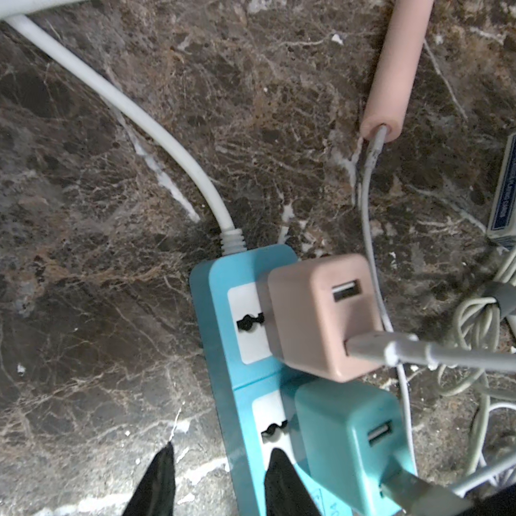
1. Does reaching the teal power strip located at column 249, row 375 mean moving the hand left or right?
right
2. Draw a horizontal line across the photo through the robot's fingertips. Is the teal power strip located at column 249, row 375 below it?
no
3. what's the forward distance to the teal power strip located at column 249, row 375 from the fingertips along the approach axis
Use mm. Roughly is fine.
52
